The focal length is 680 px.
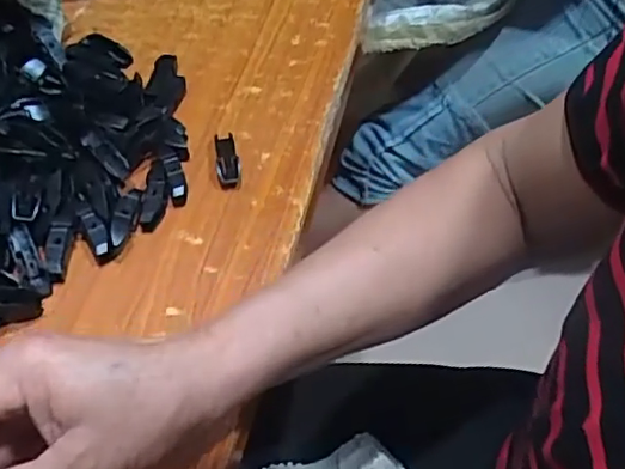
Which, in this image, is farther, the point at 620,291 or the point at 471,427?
the point at 471,427

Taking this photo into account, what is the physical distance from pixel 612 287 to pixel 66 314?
0.322 metres

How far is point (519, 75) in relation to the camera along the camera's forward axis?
0.794 metres

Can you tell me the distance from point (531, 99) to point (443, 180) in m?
0.473

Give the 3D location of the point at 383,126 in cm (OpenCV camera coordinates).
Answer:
(9.4, -14.5, 90.8)

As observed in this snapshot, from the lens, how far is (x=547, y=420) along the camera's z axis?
312mm

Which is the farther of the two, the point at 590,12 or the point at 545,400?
the point at 590,12

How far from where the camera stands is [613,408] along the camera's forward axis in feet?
0.915

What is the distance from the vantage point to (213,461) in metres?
0.384

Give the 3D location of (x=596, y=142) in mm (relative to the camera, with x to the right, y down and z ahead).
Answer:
(131, -42, 313)

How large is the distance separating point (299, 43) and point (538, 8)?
0.355 meters

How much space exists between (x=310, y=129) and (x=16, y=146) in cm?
21.5

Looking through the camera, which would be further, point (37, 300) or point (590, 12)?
point (590, 12)

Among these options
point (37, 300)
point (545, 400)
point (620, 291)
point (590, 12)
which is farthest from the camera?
point (590, 12)

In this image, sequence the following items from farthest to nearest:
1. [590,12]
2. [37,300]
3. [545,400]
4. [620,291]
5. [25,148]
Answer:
[590,12] → [25,148] → [37,300] → [545,400] → [620,291]

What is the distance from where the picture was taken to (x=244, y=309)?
323 mm

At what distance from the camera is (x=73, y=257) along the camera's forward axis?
46.8 cm

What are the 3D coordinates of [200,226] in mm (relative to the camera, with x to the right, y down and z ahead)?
(-79, -6, 479)

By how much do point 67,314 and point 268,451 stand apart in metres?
0.165

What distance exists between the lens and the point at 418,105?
0.867 metres

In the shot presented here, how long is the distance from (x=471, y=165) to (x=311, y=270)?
0.120 meters

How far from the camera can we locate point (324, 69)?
573 mm

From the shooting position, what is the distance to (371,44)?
76.6cm
